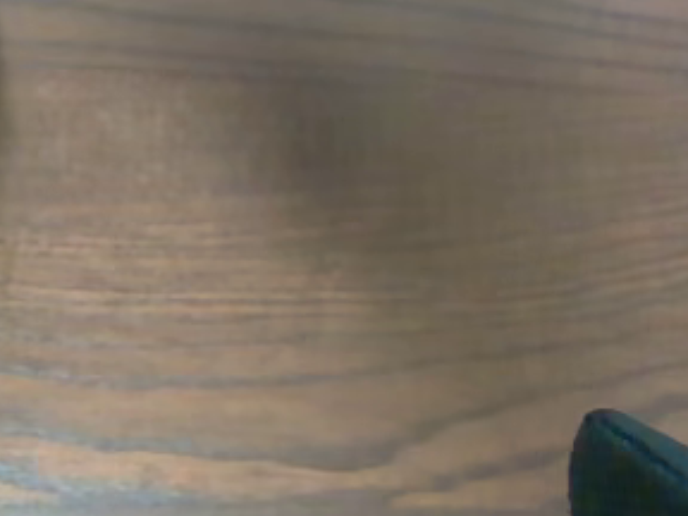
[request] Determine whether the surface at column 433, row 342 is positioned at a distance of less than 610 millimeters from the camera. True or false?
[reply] true
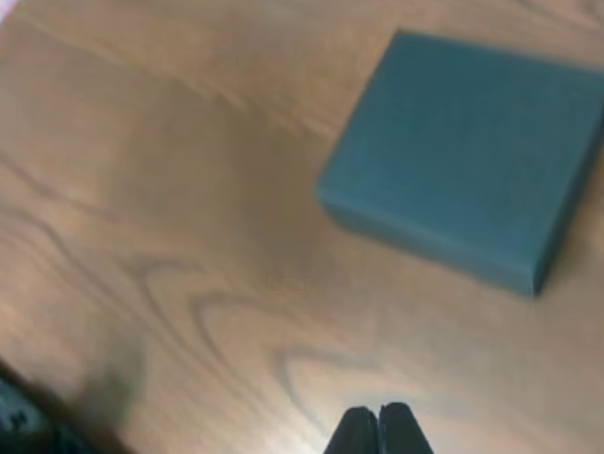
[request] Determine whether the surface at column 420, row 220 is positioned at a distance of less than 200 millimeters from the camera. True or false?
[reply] false
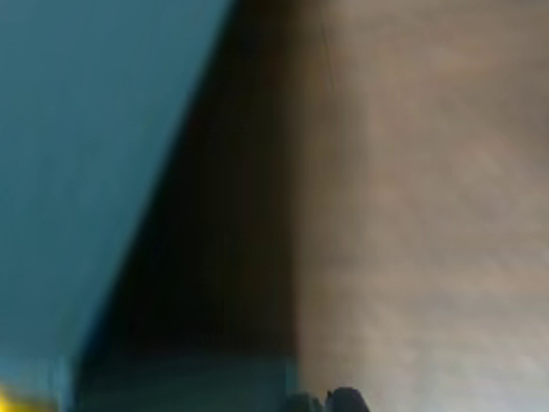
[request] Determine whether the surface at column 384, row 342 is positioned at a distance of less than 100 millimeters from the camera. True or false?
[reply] false
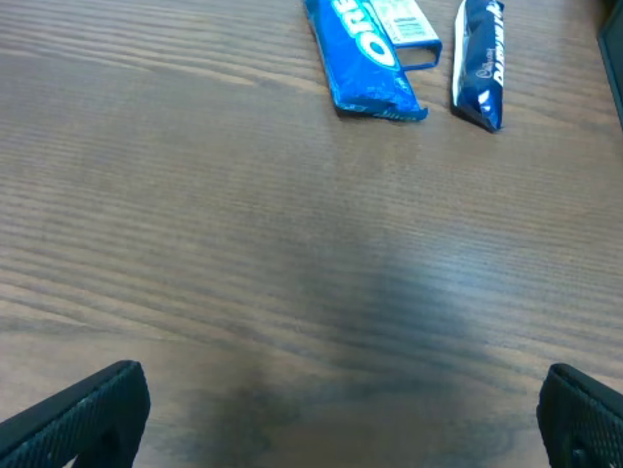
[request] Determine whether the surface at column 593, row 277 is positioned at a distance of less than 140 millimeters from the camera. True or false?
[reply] false
